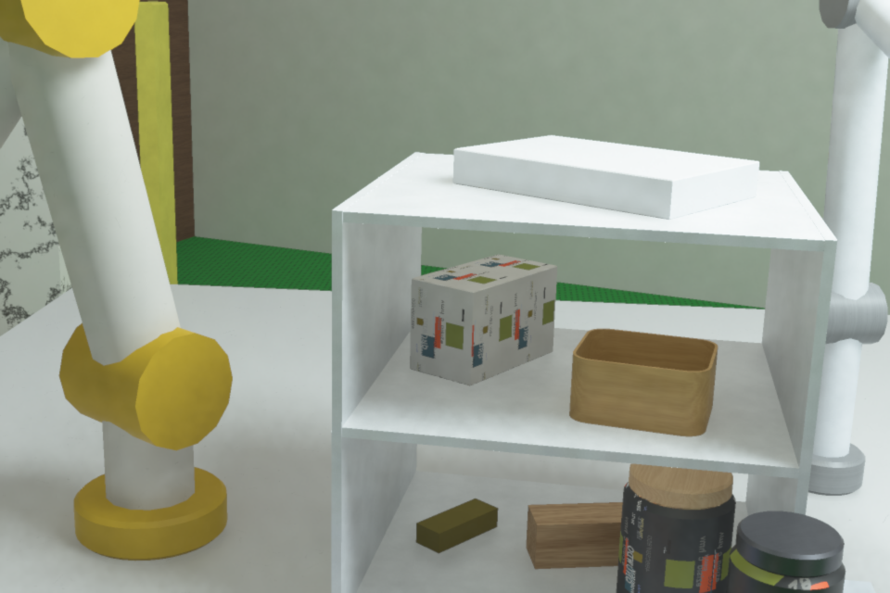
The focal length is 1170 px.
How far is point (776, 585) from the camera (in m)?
0.693
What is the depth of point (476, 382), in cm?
93.1
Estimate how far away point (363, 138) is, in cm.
460.6
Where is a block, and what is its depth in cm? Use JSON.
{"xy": [574, 535], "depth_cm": 95.9}
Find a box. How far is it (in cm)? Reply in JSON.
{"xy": [482, 318], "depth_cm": 92.1}
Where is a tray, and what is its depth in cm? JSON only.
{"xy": [641, 385], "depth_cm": 83.4}
